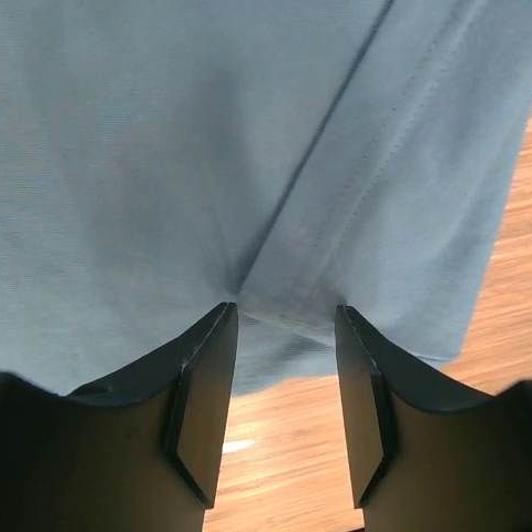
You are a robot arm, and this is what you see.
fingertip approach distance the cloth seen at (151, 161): 0.03 m.
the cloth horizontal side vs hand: Left.
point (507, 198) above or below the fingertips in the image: Above.
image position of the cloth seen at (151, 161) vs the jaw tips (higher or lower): Higher.
